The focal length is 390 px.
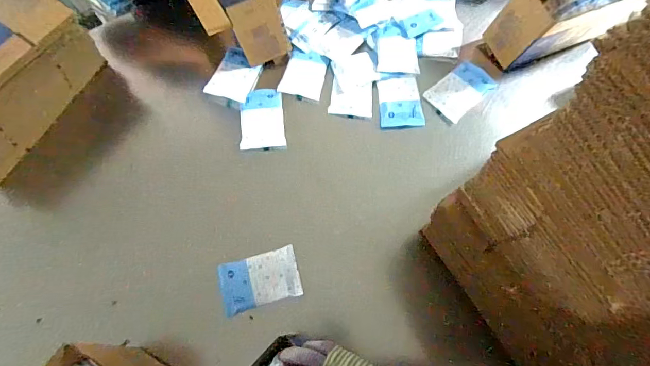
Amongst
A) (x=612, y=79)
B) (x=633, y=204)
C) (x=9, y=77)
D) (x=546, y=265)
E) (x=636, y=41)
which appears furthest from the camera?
(x=9, y=77)

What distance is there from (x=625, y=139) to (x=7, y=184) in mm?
1066

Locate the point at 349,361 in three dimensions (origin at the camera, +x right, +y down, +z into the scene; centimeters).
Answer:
(3.0, 21.2, 46.6)

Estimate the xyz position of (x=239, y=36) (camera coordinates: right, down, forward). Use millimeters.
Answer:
(-163, -279, 746)

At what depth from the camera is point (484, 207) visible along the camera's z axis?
511mm

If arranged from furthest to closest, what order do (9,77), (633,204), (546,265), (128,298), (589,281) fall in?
1. (128,298)
2. (9,77)
3. (546,265)
4. (589,281)
5. (633,204)

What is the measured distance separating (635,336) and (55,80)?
3.290 ft

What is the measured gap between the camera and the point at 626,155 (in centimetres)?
29.4

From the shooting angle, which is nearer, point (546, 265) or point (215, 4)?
point (546, 265)

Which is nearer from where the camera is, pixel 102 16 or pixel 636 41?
pixel 636 41

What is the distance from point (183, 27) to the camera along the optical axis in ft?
3.447

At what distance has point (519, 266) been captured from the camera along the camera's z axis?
19.66 inches

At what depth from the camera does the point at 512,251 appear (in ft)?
1.644

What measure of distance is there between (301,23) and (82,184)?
27.09 inches

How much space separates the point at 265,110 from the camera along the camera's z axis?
82.0 centimetres

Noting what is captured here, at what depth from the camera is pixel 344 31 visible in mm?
887

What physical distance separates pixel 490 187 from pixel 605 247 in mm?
140

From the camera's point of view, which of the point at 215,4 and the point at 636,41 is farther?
the point at 215,4

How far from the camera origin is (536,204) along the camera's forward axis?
0.412 meters

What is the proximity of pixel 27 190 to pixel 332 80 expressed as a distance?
29.25 inches

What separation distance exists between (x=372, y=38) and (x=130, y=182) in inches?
29.15

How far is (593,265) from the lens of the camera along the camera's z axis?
381 millimetres

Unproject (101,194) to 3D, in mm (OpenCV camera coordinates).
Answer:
(-611, 30, 1072)
